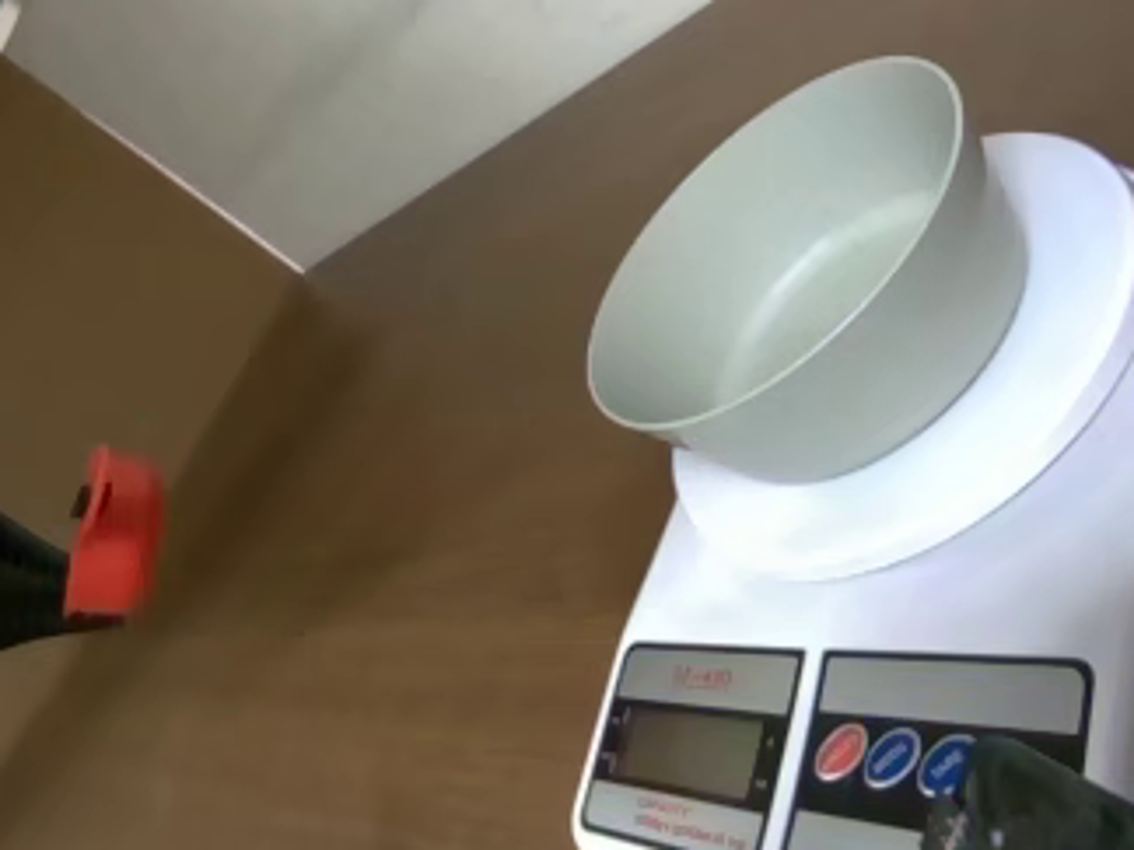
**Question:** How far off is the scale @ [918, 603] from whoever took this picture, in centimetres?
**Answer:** 26.6 centimetres

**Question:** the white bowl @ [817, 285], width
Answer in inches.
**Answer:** 3.8 inches

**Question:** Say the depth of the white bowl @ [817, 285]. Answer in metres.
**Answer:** 0.342 metres

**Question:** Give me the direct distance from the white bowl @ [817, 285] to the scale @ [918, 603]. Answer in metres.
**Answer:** 0.111 metres

